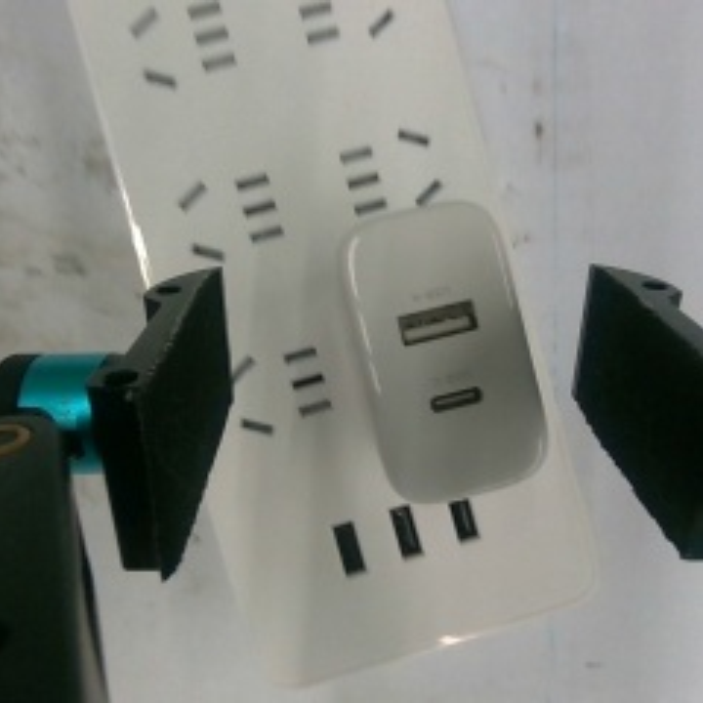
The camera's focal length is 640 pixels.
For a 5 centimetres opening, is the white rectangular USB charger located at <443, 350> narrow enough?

yes

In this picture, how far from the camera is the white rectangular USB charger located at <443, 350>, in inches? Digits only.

5.7

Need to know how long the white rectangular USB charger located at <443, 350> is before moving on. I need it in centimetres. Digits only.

6.7

